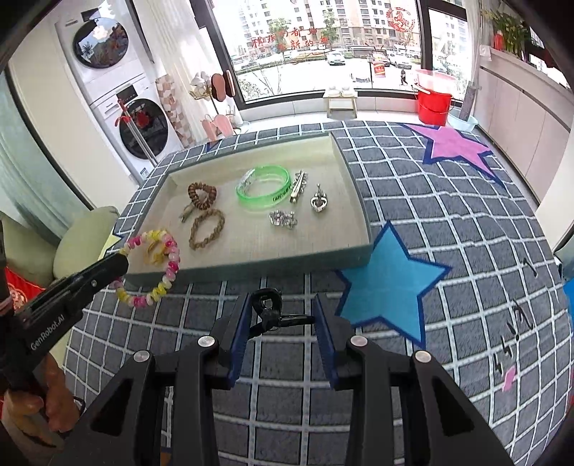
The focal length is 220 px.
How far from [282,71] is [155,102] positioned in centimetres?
110.9

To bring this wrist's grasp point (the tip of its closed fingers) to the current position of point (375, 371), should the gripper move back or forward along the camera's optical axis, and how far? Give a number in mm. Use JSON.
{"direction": "back", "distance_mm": 71}

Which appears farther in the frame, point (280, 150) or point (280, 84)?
point (280, 84)

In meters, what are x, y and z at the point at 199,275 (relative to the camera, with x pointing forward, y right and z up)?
(0.211, -0.082, -0.031)

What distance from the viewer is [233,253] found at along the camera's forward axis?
0.24 m

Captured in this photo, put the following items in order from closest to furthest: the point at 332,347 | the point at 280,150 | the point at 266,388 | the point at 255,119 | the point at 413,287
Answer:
the point at 332,347
the point at 266,388
the point at 413,287
the point at 280,150
the point at 255,119

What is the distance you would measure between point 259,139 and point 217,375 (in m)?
0.42

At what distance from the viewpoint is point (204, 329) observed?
19.6 cm

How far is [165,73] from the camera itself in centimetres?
124.0

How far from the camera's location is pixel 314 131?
0.37 metres

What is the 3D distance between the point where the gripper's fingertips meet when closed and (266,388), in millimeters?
86

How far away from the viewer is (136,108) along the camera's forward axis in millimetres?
1106

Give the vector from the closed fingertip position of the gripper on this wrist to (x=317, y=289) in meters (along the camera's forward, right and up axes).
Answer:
(0.068, 0.032, -0.005)

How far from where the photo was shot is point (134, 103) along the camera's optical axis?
1.07 m

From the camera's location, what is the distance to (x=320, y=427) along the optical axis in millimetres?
125

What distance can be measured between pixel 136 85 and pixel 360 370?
1891 mm

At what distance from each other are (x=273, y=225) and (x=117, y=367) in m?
0.27

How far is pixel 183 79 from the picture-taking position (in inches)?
51.79

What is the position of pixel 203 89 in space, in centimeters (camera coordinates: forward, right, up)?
(135.6, -61.3, 123.0)

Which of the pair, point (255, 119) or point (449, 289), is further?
point (255, 119)

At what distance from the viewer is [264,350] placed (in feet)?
0.57

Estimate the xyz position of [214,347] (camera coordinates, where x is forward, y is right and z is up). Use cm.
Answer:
(7.4, -2.5, -3.9)

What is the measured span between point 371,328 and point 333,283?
0.06 metres

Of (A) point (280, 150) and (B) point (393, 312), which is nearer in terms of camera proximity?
(B) point (393, 312)

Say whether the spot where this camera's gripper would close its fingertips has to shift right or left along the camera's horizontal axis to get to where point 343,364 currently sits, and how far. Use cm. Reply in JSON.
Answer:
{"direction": "right", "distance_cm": 2.1}

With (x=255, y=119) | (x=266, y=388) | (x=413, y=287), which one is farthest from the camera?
(x=255, y=119)

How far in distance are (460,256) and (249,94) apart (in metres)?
2.15
